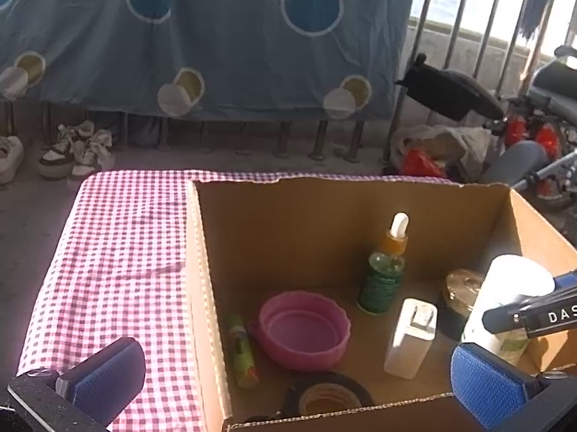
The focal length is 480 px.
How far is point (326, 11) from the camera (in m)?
1.406
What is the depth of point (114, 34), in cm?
129.6
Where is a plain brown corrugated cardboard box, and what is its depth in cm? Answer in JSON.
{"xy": [259, 241], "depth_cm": 37.7}
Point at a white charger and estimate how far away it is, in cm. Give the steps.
Pixel: (415, 328)
Edges: (400, 376), (424, 301)
Size in pixels = √((424 − 400)² + (376 − 301)²) = 79 px
Actual size ≈ 6.0 cm
Depth = focal length × actual size / size in pixels = 480 × 6.0 / 79 = 36.5 cm
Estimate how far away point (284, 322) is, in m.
0.367
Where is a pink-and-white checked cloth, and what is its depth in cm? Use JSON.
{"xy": [113, 282], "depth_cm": 38.8}
